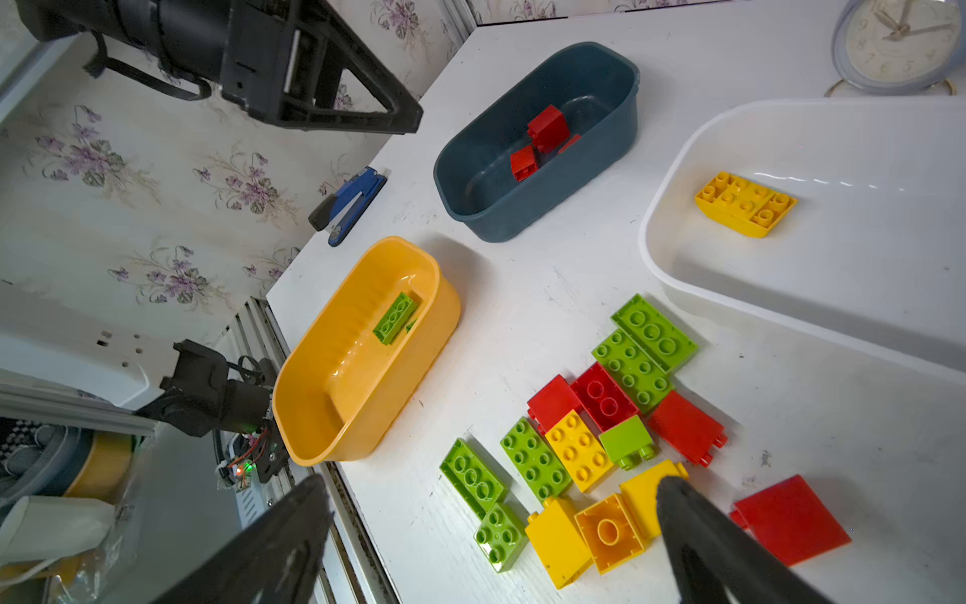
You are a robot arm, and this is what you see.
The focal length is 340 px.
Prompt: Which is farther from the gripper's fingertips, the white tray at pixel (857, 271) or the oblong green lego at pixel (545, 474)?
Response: white tray

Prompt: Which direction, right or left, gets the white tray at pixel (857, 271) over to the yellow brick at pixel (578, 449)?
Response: left

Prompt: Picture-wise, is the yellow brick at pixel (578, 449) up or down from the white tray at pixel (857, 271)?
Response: down

